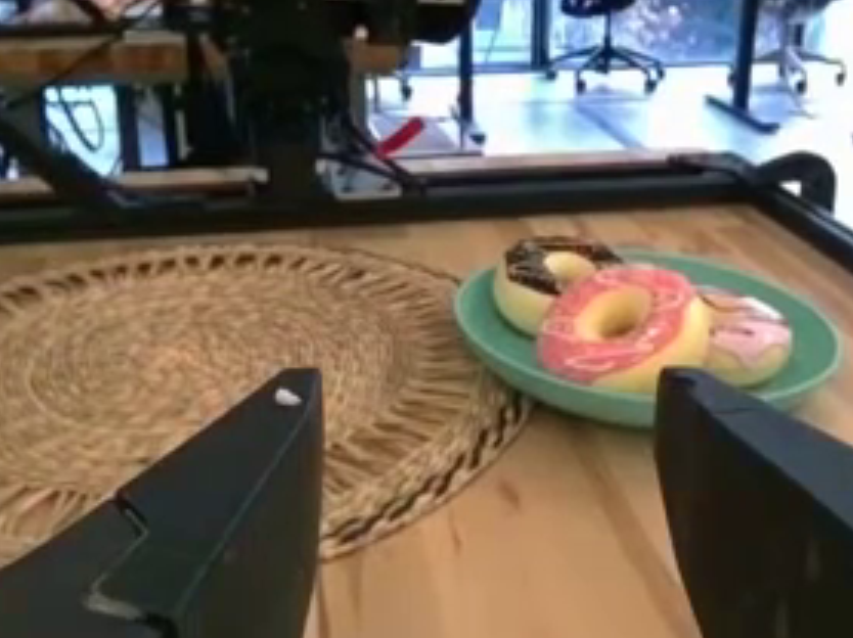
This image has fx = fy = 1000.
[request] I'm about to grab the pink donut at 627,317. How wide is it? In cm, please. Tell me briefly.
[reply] roughly 8.0 cm
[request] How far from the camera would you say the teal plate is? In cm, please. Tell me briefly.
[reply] Somewhere near 52.1 cm.
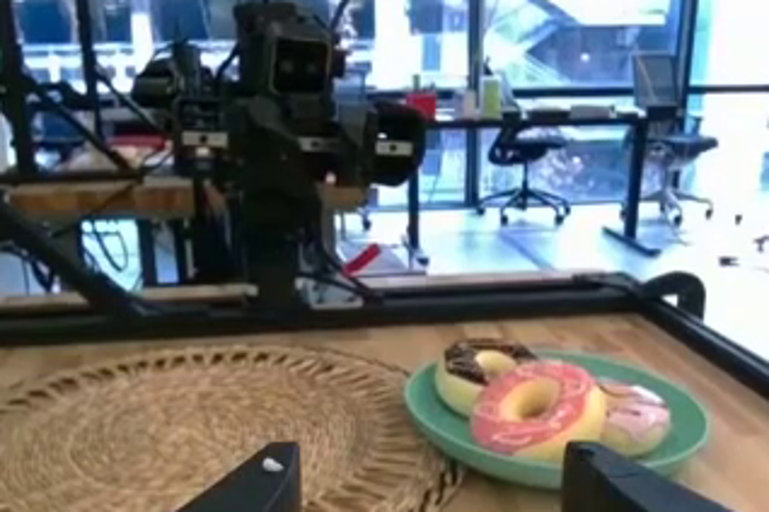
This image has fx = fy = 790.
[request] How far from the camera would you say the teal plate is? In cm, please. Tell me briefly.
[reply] Somewhere near 52.5 cm.
